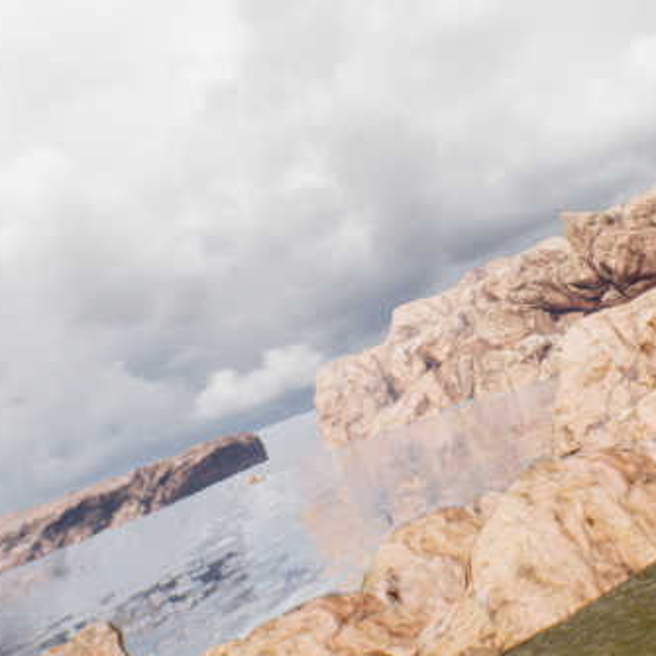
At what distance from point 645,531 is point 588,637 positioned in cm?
1017

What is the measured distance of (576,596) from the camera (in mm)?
26423

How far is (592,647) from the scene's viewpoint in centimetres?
1847

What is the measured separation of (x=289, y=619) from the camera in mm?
35843

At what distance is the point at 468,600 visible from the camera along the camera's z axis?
28.9m

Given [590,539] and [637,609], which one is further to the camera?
[590,539]

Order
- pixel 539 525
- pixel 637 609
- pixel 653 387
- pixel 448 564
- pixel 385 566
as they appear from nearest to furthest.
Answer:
pixel 637 609 → pixel 539 525 → pixel 448 564 → pixel 385 566 → pixel 653 387

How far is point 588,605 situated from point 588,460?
8744 mm

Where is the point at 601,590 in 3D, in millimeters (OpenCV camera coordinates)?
(11717, 10940, 26255)

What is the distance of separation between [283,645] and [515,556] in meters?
12.2

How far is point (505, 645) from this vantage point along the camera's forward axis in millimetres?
26312

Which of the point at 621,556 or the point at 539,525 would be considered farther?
the point at 539,525

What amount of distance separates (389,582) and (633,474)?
15.5m

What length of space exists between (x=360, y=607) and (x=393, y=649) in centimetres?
394

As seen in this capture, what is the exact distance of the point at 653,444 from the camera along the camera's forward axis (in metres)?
33.7

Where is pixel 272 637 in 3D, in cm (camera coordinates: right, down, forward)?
(-223, 1505, 3436)

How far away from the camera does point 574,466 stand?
105 ft

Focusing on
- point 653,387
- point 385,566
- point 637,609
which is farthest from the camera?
point 653,387

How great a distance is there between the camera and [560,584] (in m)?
27.0

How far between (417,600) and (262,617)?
51252 mm

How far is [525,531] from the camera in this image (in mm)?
29235

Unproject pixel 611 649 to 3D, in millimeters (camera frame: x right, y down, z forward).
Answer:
(7789, 8592, 16977)
